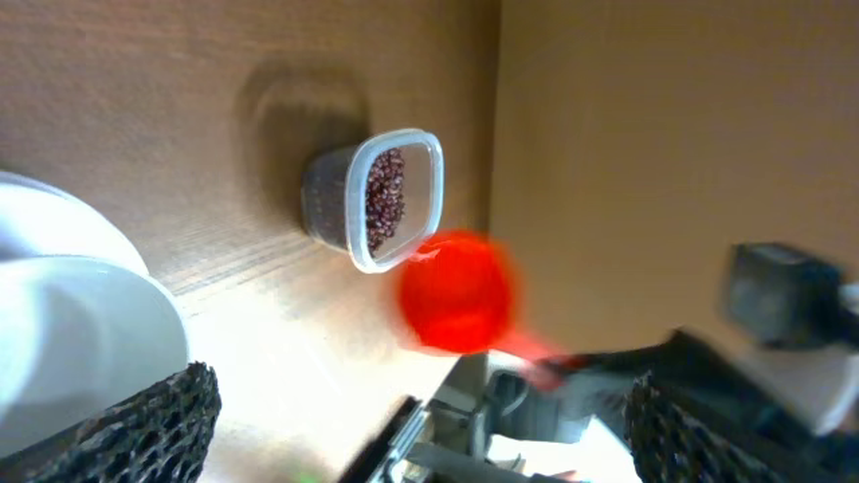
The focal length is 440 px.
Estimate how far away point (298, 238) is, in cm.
39.1
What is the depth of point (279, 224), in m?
0.368
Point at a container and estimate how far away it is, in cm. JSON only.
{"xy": [338, 169], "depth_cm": 35.8}
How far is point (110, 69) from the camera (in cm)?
23.5
